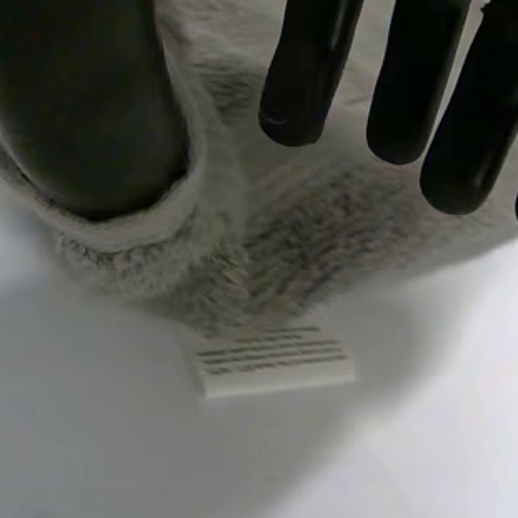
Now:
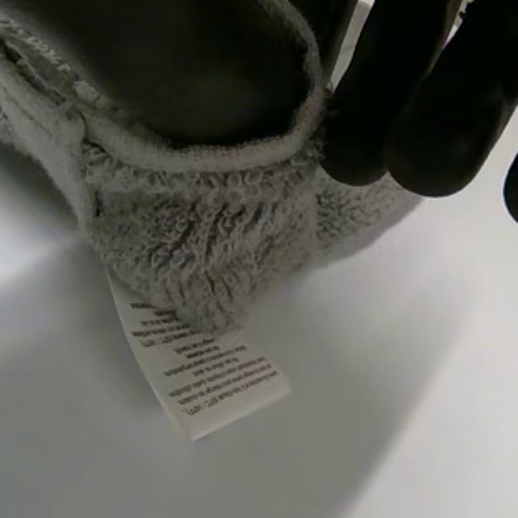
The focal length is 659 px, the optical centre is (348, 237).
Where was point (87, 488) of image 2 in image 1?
[230, 504]
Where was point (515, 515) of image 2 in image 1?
out of view
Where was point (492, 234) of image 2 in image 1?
out of view
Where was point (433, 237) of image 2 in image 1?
out of view
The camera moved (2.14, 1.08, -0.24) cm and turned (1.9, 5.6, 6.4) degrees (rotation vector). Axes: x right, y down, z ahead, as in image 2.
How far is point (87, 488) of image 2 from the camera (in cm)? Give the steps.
In image 1: (230, 504)
Lens distortion: small
Without the rotation = (230, 504) rotated by (-1.9, -5.6, -6.4) degrees = (193, 551)
Disparity in x = 193 - 87 = 106 px
Pixels from centre = 193 - 348 = -155 px
Depth = (focal length * move right - pixels from centre * move ahead) / disparity = (659 * 2.14 - (-155) * (-0.24)) / 106 = (1410.26 - 37.2) / 106 = 1373.06 / 106 = 13.0 cm
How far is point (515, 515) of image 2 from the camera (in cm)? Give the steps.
In image 1: out of view, so can't triangulate
Depth by eye ~ 18.9 cm
